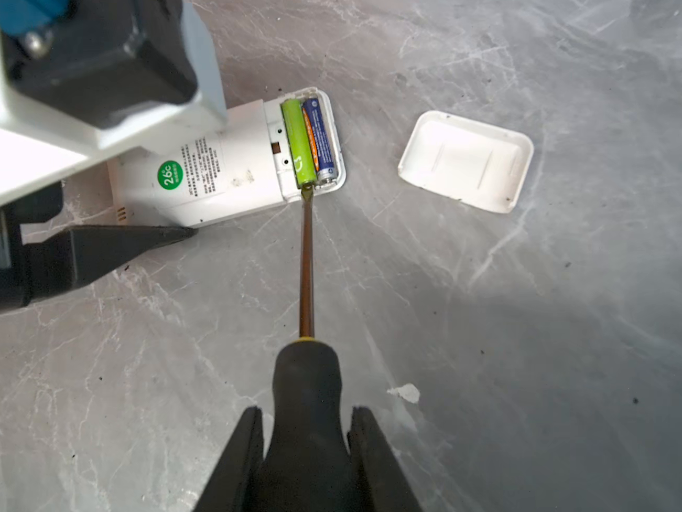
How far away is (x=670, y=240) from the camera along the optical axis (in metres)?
0.165

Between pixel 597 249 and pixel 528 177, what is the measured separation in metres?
0.041

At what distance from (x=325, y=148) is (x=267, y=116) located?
0.121 feet

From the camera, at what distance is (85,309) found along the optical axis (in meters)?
0.196

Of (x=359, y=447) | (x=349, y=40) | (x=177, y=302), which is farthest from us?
(x=349, y=40)

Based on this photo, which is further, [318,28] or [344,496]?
[318,28]

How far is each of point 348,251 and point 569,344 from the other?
0.329 feet

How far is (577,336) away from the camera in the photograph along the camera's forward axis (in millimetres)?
162

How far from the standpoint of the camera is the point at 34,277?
119 mm

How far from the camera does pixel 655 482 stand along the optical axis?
0.148 metres

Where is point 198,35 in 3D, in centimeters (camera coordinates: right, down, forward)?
(-3.9, -5.6, 8.9)

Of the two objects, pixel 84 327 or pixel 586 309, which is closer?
pixel 586 309

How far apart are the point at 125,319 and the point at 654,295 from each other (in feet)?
0.828

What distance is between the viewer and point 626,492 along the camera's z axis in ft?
0.487

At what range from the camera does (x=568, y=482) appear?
0.496 ft

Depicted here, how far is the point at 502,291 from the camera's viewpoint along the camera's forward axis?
0.555 ft

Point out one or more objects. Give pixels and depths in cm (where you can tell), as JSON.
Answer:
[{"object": "white rounded battery lid", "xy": [466, 161], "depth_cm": 18.0}, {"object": "green battery", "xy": [298, 146], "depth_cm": 18.0}, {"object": "screwdriver", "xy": [306, 256]}]

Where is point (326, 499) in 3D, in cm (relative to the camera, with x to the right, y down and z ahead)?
(-0.3, 4.2, 7.0)
